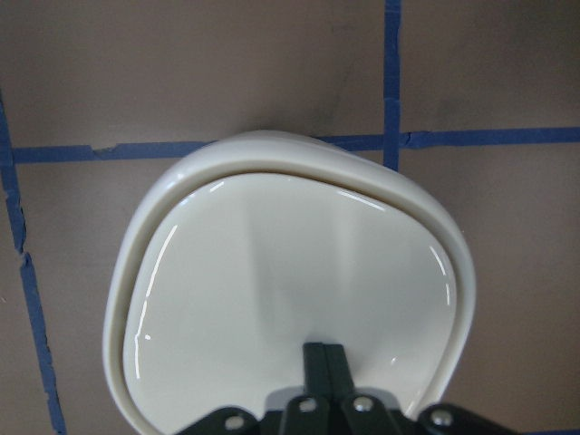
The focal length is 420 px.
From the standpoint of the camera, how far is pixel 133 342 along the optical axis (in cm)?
15.2

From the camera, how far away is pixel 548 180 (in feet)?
0.918

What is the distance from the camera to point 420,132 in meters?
0.268

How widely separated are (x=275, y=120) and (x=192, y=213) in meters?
0.139

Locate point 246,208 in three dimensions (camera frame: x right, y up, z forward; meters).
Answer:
(-0.016, 0.002, 0.137)

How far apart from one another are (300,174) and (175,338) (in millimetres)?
75

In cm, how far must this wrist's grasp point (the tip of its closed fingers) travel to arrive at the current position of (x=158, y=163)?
17.1

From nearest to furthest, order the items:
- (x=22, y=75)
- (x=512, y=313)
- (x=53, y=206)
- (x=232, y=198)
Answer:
(x=232, y=198) → (x=22, y=75) → (x=53, y=206) → (x=512, y=313)

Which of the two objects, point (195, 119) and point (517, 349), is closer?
point (195, 119)

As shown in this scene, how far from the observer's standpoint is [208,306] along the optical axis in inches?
5.82

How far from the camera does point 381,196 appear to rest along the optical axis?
5.50 inches

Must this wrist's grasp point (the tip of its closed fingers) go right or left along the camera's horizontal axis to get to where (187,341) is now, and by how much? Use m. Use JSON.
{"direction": "left", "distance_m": 0.050}

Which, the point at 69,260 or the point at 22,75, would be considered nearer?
the point at 22,75

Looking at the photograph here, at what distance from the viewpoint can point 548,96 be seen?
26.5 centimetres

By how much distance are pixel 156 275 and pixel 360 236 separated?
2.80 inches

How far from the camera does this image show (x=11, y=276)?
0.282 m

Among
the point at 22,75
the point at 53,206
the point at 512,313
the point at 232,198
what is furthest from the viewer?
the point at 512,313

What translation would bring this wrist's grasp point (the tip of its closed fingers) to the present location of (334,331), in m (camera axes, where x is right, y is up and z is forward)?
(0.003, 0.018, -0.008)

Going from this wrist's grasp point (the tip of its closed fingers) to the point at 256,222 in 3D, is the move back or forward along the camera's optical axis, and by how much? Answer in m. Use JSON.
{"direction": "back", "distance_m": 0.021}

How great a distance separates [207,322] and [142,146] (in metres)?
0.153

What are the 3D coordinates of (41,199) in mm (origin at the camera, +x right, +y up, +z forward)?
(-163, 10, 268)

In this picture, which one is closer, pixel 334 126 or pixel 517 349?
pixel 334 126

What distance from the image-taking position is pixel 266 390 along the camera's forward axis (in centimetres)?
15.9

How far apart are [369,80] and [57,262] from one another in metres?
0.236

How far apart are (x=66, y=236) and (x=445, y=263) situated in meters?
0.242

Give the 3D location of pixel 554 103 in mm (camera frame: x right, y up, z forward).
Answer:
(165, 71, 267)

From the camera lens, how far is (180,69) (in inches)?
9.90
